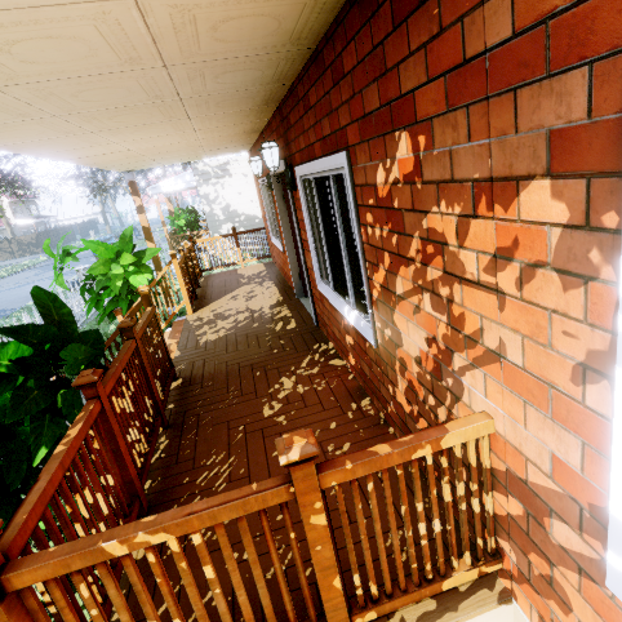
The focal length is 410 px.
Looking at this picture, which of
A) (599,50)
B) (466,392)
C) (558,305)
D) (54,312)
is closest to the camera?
(599,50)

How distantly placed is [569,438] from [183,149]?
756cm

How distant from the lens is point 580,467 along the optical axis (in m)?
1.22

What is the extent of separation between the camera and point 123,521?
257 cm

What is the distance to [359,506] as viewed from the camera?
166 cm

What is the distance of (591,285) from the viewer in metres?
1.02

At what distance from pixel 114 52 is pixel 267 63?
1.11 meters

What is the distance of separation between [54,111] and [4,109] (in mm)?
369

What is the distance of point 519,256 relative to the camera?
126 centimetres

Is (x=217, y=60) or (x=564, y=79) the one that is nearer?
(x=564, y=79)

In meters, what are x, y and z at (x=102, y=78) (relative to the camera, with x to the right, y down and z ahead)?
(-1.33, -1.49, 2.71)

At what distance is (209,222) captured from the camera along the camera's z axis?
60.4ft

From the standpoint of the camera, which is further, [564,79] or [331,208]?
[331,208]

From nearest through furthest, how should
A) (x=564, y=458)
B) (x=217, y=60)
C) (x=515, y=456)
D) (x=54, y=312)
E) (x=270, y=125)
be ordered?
(x=564, y=458), (x=515, y=456), (x=217, y=60), (x=54, y=312), (x=270, y=125)

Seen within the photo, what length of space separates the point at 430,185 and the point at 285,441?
1187mm

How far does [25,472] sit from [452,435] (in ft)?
10.2

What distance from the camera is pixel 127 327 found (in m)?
3.59

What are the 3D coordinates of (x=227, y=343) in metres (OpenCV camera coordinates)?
(-1.14, 0.46, 5.80)

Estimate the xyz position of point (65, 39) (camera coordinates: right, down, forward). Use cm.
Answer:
(-117, -130, 203)

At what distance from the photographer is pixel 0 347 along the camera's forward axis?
9.23 ft

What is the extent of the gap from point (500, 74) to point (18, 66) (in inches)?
96.9

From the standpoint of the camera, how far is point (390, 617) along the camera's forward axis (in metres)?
1.92
